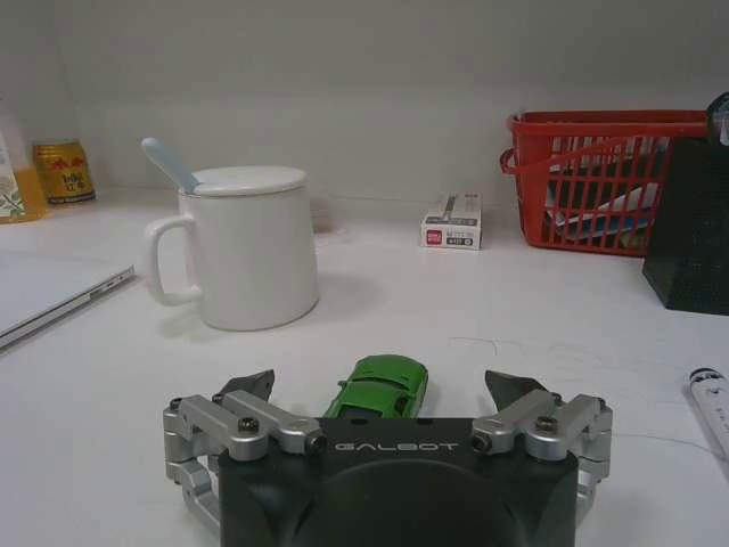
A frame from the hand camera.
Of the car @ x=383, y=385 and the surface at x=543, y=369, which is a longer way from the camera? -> The surface at x=543, y=369.
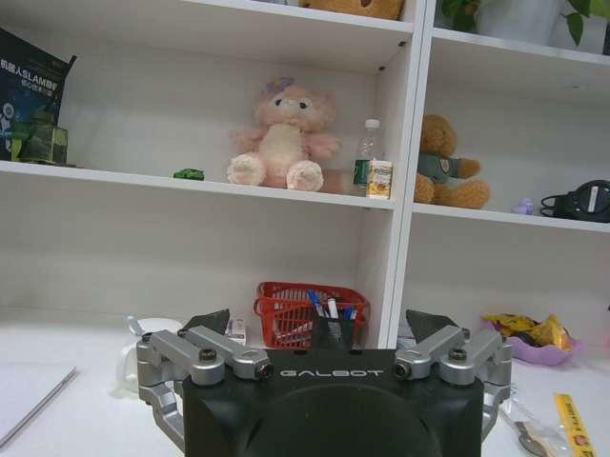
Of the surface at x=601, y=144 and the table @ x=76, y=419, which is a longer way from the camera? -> The surface at x=601, y=144.
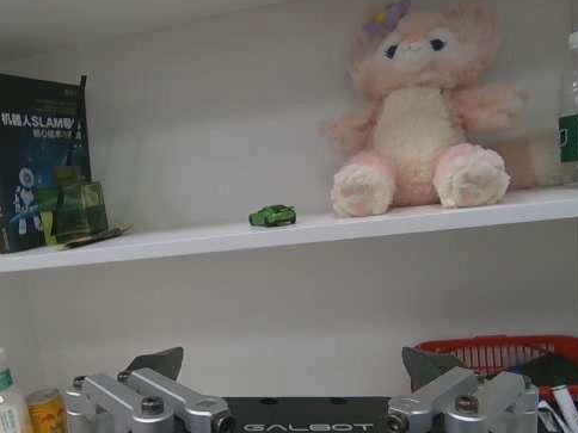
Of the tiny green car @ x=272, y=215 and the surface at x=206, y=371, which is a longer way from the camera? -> The surface at x=206, y=371.
